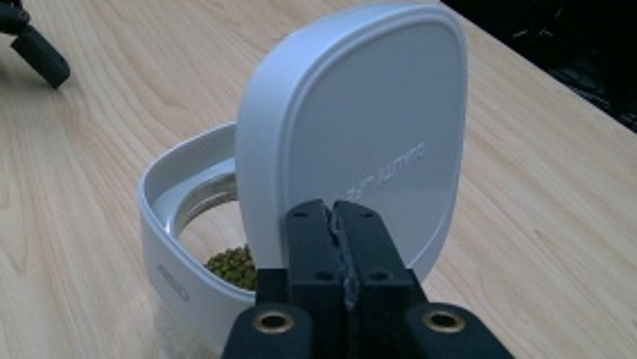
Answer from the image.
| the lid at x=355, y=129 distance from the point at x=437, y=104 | 4.6 cm |
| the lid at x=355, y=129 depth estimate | 14.4 cm |
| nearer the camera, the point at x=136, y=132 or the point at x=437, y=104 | the point at x=437, y=104 |
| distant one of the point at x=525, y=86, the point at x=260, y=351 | the point at x=525, y=86 |
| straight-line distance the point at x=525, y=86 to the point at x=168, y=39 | 32.6 cm |
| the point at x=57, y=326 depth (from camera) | 22.6 cm |
